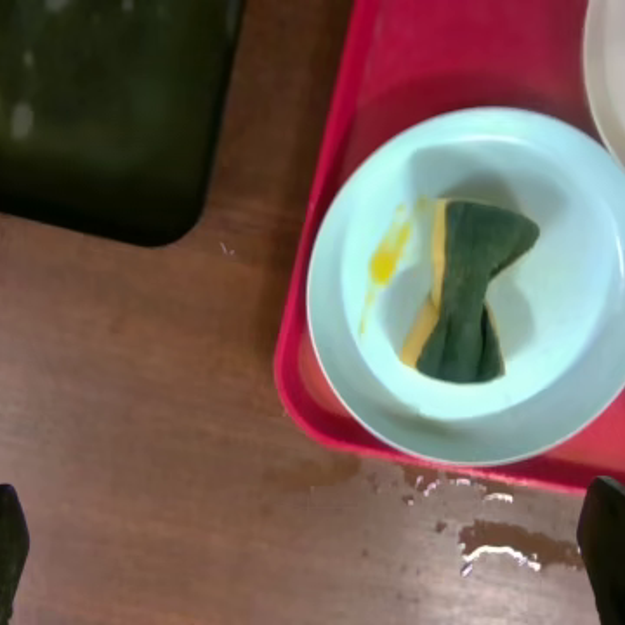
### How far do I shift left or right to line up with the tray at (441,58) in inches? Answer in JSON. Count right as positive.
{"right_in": 2.8}

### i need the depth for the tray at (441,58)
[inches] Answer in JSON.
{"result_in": 11.4}

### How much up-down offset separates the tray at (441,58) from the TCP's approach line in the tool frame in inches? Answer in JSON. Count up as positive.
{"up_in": 2.5}

